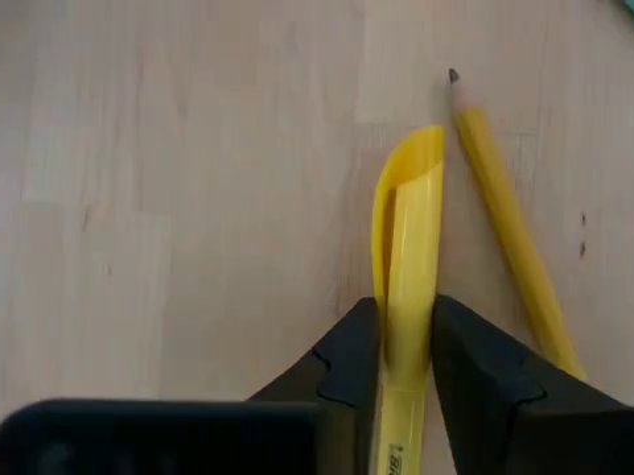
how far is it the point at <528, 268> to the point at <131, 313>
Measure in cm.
Measured point to point, the point at <528, 268> and the point at <131, 313> are 10 cm apart.
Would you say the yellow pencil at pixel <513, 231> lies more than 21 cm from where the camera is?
no
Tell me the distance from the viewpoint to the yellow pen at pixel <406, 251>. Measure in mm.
From where the picture was taken, the yellow pen at pixel <406, 251> is about 97 mm away.
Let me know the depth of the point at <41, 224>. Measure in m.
Seen from the camera, the point at <41, 224> lies at a depth of 0.12 m.
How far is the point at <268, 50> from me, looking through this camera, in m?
In camera coordinates, the point at <268, 50> has a depth of 0.11 m.
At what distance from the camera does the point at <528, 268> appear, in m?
From the viewpoint of this photo, the point at <528, 268> is 0.10 m away.
